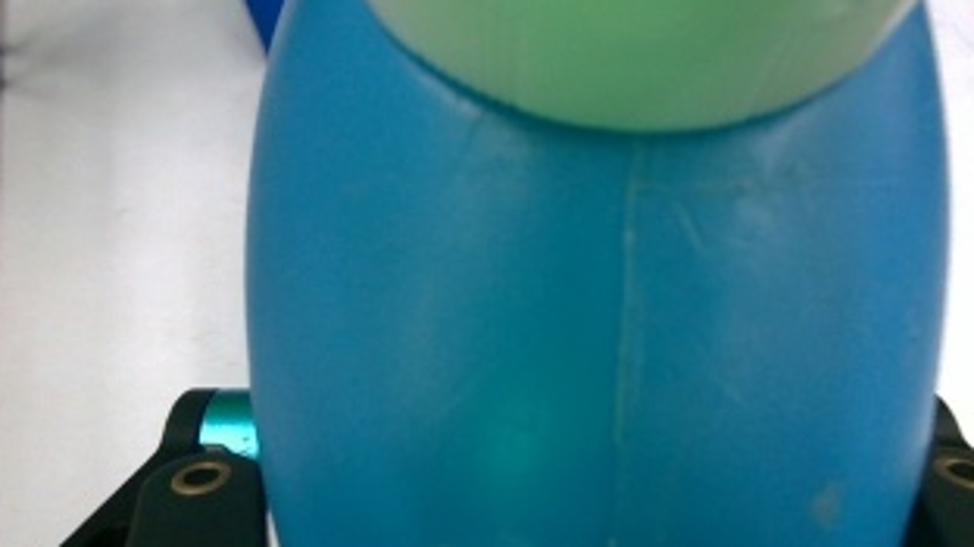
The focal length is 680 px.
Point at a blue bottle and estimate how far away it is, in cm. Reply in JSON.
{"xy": [604, 392], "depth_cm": 5.5}
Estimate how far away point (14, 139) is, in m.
0.35
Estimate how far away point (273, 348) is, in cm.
6.4
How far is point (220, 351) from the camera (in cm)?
28.3
